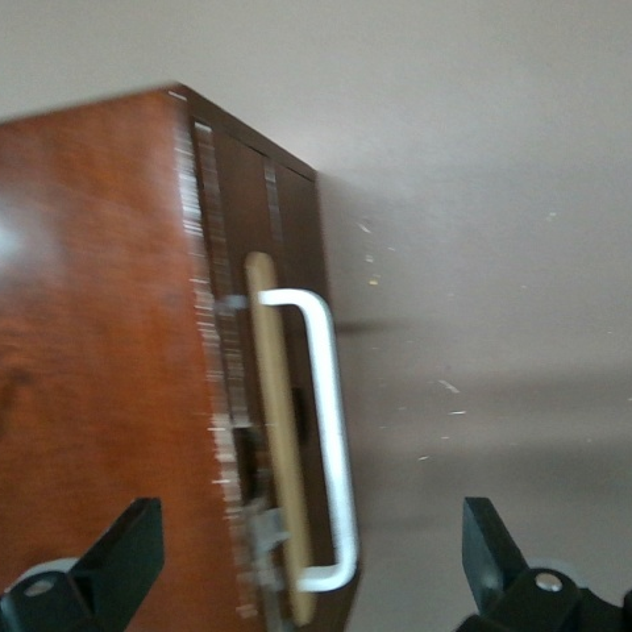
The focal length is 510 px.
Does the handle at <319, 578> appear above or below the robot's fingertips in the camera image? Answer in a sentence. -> In the camera image, the handle at <319, 578> is below the robot's fingertips.
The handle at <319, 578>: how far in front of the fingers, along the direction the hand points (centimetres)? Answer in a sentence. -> The remaining forward travel before the fingers are even with the handle at <319, 578> is 9.8 cm.
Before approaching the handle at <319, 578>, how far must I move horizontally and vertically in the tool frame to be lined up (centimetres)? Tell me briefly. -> You'd move 0.4 cm left and 8.3 cm down.
